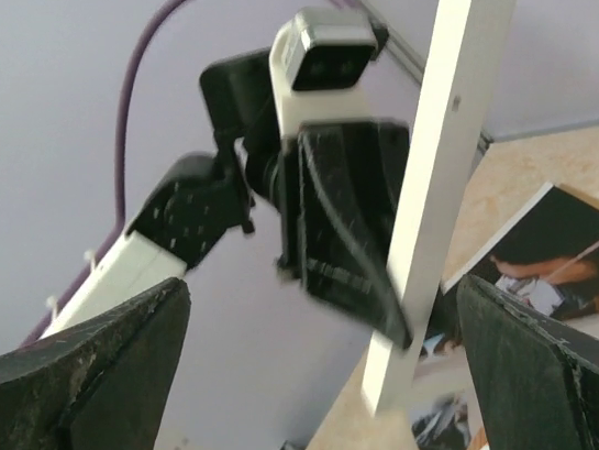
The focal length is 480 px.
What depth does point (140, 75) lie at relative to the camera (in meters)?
0.77

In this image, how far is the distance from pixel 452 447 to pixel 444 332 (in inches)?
17.10

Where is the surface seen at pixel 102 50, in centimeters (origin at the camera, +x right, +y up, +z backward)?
(-30.0, 26.8, -74.5)

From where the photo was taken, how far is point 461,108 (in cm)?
18.4

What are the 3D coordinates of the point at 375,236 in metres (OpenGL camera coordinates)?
(0.043, -0.006, -0.268)

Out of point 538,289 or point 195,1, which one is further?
point 195,1

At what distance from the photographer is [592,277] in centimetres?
56.8

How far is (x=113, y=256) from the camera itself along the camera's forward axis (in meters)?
0.36

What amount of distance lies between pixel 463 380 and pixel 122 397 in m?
0.20

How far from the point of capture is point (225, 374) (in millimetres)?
829

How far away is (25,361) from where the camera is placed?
85 mm

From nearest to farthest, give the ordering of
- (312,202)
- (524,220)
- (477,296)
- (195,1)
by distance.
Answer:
(477,296) → (312,202) → (524,220) → (195,1)

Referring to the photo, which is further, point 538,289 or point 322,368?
point 322,368

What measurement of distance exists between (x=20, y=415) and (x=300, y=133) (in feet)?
0.66

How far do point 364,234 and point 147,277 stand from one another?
192mm

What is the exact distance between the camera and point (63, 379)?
83 millimetres

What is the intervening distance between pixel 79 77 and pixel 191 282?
35.7 centimetres

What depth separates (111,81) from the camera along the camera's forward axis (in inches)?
29.58

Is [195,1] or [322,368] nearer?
[195,1]

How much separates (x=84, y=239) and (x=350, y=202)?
23.95 inches

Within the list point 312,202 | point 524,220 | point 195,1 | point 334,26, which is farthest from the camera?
point 195,1

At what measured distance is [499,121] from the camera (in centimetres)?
93.1

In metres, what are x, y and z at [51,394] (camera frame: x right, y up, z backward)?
(-0.040, -0.027, -0.079)
